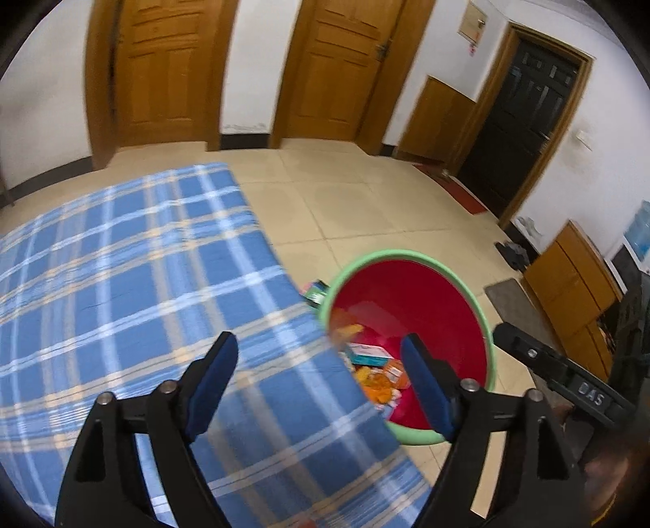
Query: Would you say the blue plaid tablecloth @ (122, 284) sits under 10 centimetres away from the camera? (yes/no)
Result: no
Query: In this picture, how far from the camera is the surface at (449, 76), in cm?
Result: roughly 150.5 centimetres
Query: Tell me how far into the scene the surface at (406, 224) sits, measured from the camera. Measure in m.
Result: roughly 1.406 metres
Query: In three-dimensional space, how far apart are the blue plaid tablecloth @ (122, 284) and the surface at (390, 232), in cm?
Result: roughly 126.9 centimetres
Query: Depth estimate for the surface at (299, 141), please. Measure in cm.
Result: roughly 184.5 centimetres
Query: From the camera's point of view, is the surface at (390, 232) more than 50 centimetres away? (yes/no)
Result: yes
